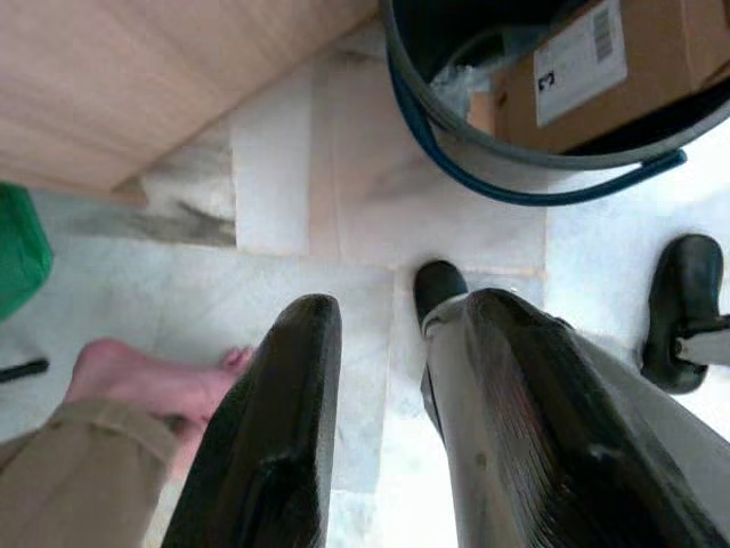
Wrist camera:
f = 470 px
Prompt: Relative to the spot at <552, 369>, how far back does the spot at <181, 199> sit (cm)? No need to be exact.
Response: 60 cm

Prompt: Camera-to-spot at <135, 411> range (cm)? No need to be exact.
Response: 43 cm

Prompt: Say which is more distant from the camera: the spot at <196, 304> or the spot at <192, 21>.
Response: the spot at <196, 304>

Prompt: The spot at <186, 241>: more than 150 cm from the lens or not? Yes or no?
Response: no

